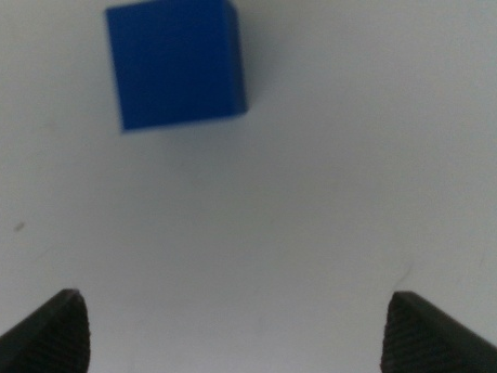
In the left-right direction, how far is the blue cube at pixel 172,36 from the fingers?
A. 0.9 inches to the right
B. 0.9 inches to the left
B. 0.9 inches to the left
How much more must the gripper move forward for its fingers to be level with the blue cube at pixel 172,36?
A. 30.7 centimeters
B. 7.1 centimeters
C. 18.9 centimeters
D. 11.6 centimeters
D. 11.6 centimeters
